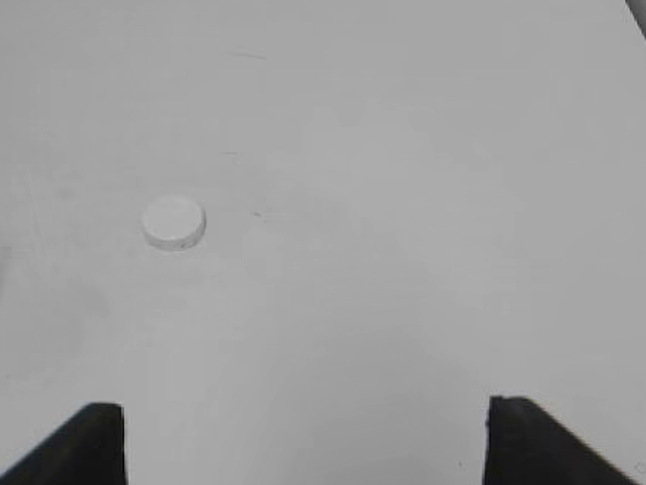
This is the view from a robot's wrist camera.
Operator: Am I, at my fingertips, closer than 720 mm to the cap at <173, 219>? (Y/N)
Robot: Y.
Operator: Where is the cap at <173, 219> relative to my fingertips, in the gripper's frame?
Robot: Left: 81 mm, down: 71 mm and forward: 350 mm.
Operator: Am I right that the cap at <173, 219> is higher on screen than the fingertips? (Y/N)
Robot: Y.
